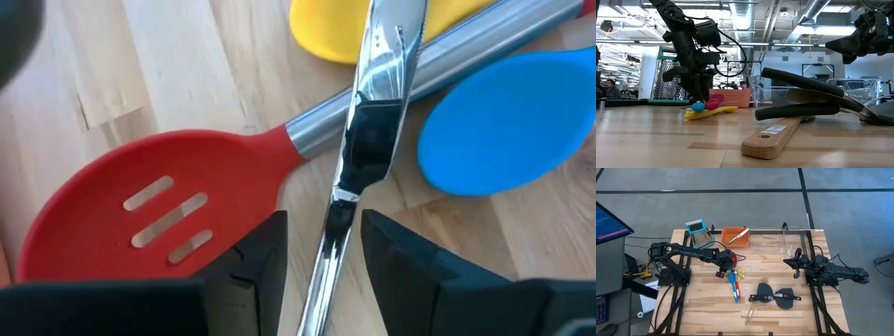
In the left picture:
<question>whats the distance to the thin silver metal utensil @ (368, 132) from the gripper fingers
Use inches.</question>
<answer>That's about 1.4 in.</answer>
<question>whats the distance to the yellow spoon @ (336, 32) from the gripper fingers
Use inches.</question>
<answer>That's about 2.9 in.</answer>
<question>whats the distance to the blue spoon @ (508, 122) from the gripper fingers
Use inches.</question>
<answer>That's about 2.9 in.</answer>
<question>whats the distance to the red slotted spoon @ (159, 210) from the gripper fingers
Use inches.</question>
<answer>That's about 2.9 in.</answer>
